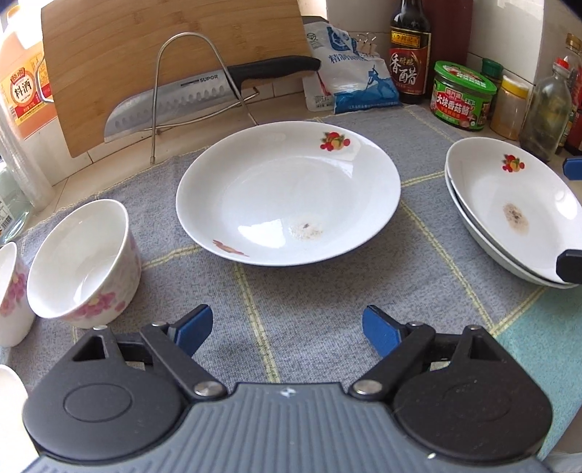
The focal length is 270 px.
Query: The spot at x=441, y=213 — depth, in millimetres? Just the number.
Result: 209
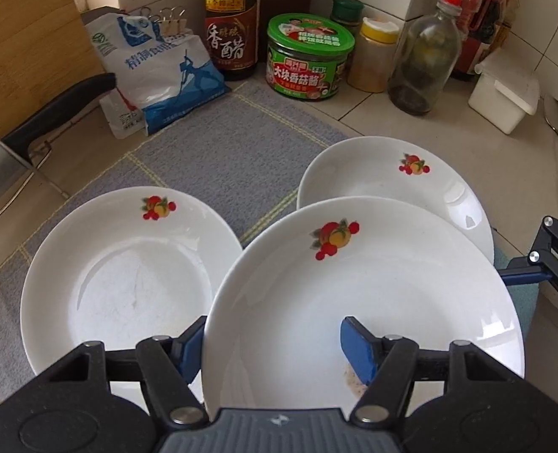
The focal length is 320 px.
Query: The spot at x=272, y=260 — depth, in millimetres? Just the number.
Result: 148
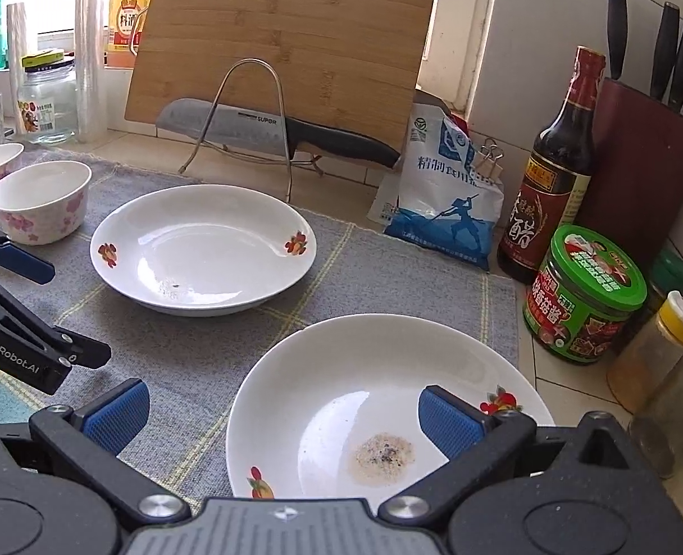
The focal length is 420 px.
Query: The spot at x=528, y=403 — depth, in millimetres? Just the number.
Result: 223
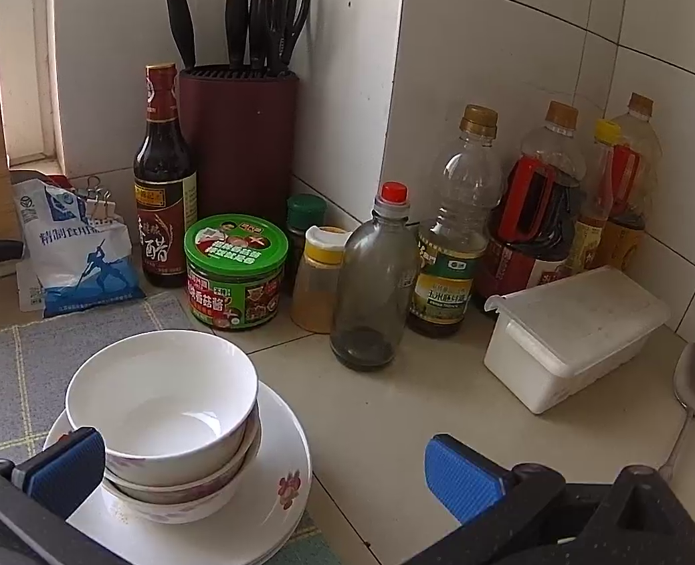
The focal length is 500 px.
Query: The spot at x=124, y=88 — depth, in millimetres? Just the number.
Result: 496
